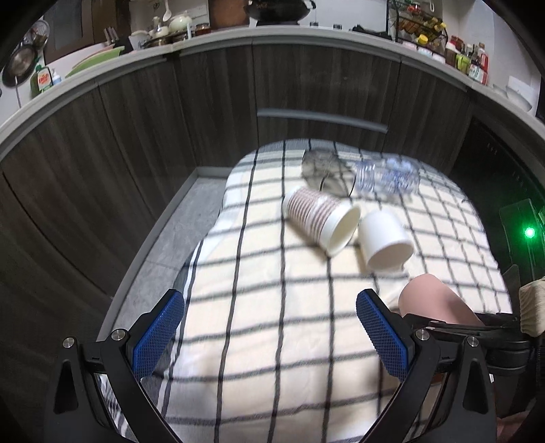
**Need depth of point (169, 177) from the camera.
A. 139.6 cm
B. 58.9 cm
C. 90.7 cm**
C.

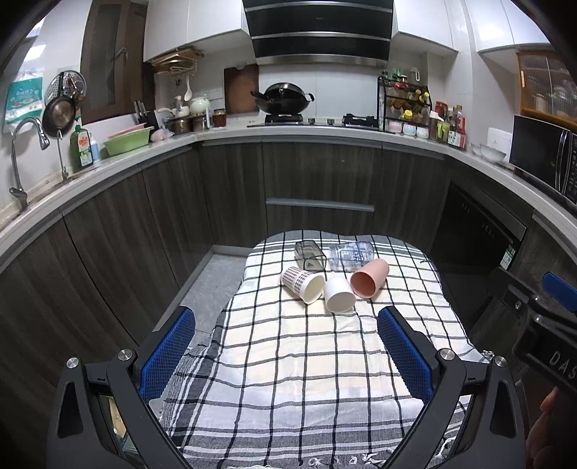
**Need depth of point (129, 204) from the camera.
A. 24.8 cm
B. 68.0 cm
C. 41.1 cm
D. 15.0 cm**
B.

